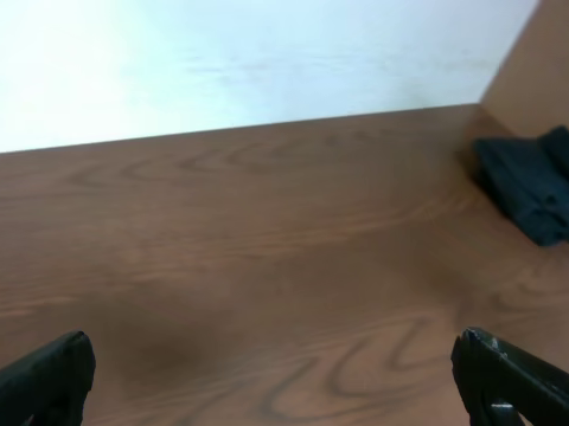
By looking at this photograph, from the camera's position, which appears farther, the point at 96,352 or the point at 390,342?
the point at 390,342

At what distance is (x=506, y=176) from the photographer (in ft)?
2.56

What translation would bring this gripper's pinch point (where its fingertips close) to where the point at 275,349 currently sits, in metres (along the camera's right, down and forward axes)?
(-0.009, 0.154, 0.431)

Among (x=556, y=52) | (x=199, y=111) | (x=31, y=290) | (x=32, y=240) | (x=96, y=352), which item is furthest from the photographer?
(x=556, y=52)

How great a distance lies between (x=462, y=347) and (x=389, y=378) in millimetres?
485

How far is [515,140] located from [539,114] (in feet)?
0.66

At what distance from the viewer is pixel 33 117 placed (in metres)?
0.67

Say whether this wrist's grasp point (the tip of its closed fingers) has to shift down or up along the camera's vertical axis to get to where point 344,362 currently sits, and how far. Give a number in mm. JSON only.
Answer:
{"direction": "down", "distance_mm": 173}

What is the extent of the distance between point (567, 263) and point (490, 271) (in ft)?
0.58

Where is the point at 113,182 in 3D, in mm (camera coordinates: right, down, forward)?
(-311, -55, 688)

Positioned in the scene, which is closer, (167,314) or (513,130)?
(167,314)

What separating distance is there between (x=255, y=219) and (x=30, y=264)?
35.4 cm

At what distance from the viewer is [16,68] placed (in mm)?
606

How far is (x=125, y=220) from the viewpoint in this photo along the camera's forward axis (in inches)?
24.94

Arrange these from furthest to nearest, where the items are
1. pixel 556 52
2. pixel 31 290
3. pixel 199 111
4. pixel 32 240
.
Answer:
pixel 556 52, pixel 199 111, pixel 32 240, pixel 31 290

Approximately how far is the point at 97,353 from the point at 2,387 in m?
0.48

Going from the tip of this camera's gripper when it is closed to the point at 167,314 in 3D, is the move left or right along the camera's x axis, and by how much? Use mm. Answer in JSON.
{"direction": "left", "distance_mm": 161}

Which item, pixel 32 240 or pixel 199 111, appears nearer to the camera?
pixel 32 240

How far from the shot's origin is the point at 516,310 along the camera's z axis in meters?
0.64

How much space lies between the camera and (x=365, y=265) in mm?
656

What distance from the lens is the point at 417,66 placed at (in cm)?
95.6

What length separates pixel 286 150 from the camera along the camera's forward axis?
0.83 metres

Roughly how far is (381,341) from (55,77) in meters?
0.68

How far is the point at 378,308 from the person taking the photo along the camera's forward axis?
1.969 feet

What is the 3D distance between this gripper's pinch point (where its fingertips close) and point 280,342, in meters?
0.46

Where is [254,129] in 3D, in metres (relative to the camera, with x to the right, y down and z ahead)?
(-0.069, -0.189, 0.870)

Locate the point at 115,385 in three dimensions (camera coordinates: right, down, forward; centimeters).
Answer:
(-20.6, 21.0, 46.0)
